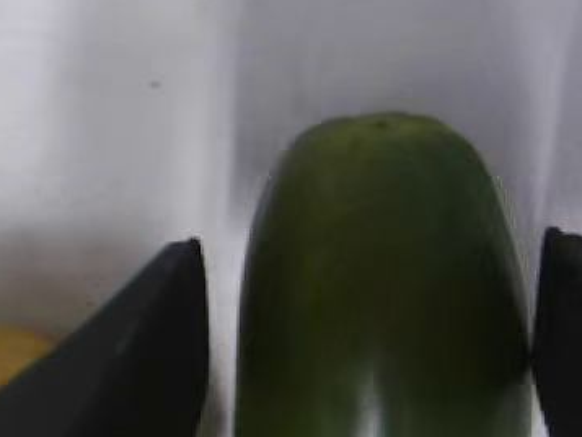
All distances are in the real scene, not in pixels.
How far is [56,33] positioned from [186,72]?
0.077 ft

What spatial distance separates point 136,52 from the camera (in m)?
0.14

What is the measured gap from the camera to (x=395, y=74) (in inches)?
5.22

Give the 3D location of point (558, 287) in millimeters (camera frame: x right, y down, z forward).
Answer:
(35, 9, 104)

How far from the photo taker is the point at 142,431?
3.76 inches

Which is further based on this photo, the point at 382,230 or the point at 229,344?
the point at 229,344

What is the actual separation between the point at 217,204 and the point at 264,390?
42 millimetres

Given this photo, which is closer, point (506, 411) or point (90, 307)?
point (506, 411)

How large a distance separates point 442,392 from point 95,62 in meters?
0.08

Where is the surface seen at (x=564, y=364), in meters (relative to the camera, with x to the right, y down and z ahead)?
(0.036, 0.019, 0.105)

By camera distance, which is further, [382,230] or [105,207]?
[105,207]

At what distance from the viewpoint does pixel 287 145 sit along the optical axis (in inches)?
5.54

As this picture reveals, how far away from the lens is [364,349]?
0.11m

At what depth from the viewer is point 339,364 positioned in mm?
108

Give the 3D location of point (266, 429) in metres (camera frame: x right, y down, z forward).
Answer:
(-0.003, 0.028, 0.115)

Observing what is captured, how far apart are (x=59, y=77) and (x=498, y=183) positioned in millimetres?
78

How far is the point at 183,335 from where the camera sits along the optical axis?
0.11 m

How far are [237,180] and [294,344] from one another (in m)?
0.04

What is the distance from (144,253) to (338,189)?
0.176 ft

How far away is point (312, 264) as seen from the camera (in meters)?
0.11

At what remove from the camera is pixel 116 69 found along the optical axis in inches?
5.55
